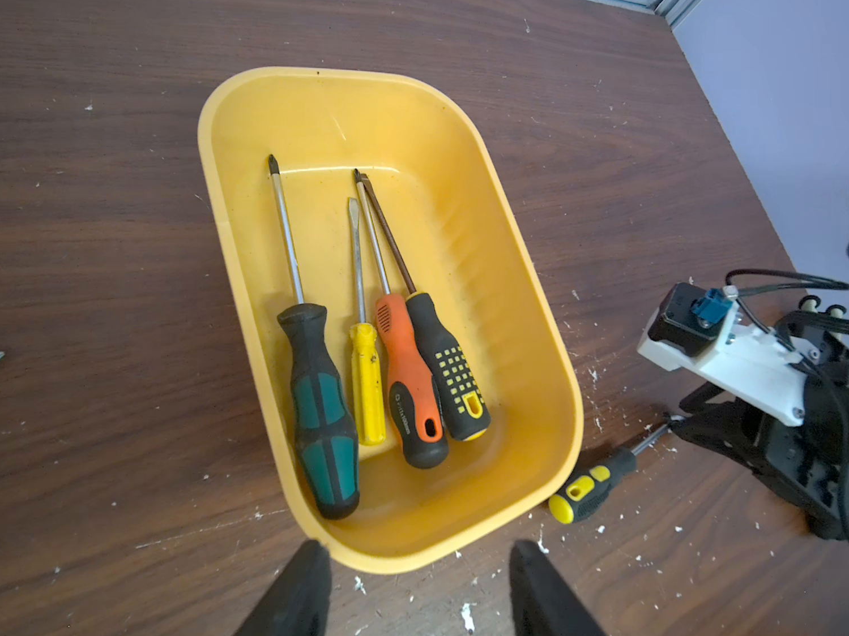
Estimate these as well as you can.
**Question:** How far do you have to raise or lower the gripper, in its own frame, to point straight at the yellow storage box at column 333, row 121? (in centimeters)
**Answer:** up by 8.8 centimeters

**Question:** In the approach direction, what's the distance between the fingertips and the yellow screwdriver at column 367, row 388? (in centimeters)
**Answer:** around 12.0 centimeters

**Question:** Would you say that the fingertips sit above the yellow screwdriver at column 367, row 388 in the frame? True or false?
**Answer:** false

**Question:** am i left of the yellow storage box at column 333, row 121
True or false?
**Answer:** false

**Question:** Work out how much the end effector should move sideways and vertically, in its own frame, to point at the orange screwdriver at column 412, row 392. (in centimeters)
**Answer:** left by 0.1 centimeters, then down by 4.1 centimeters

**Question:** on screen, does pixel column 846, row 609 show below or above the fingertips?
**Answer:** below

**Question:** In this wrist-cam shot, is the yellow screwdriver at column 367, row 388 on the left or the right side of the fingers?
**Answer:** left

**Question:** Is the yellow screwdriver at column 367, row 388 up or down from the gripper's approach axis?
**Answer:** down

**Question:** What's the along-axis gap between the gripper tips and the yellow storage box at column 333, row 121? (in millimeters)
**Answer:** around 219 millimeters

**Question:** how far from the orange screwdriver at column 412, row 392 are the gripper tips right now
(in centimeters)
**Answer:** around 12.3 centimeters

